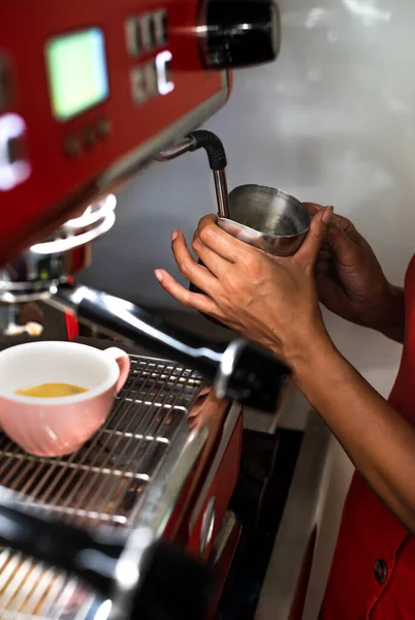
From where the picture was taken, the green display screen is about 672 millimetres away.
